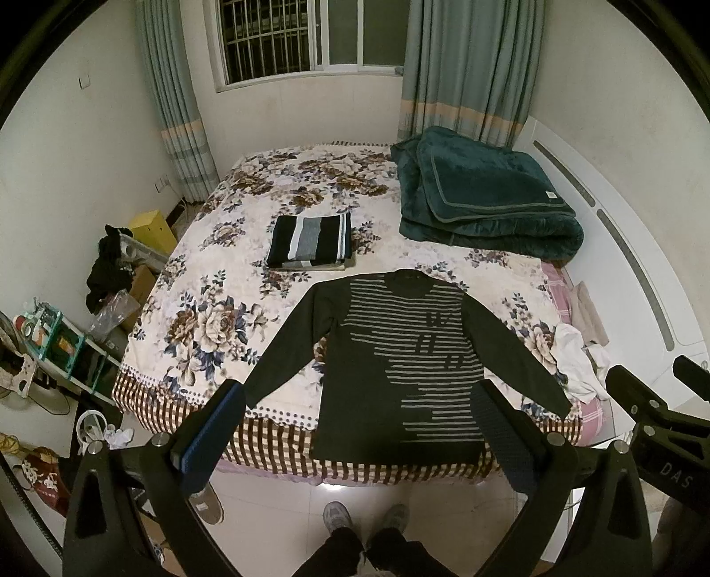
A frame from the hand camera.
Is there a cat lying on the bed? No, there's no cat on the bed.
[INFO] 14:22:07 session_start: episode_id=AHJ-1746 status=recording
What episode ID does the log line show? The episode ID is AHJ-1746.
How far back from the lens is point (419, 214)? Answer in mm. Around 943 mm.
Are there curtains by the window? Yes, on both sides
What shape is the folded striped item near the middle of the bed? Roughly rectangular
